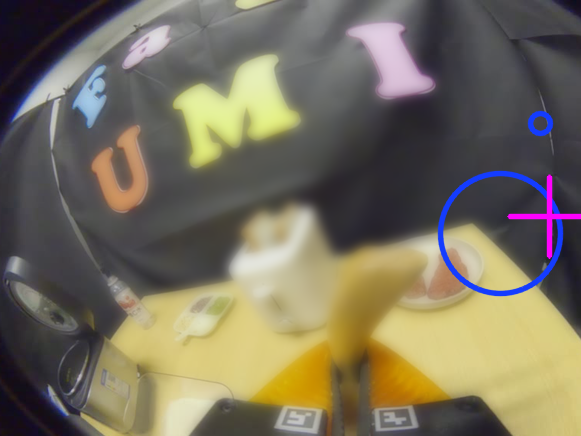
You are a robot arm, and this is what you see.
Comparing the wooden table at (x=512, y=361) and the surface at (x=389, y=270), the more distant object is the wooden table at (x=512, y=361).
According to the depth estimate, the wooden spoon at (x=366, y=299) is 8.6 centimeters from the camera.
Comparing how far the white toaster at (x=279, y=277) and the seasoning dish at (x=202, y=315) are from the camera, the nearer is the white toaster.
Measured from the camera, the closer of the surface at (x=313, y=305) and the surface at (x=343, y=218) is the surface at (x=313, y=305).
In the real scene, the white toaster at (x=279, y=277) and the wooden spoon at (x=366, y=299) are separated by 25.5 centimeters, point to point.
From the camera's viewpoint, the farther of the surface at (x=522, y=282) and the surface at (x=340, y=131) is the surface at (x=340, y=131).
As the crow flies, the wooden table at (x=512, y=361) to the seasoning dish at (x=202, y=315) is 60.0 centimeters.
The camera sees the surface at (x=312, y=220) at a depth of 44.2 centimeters.
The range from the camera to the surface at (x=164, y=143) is 68.8 centimeters.
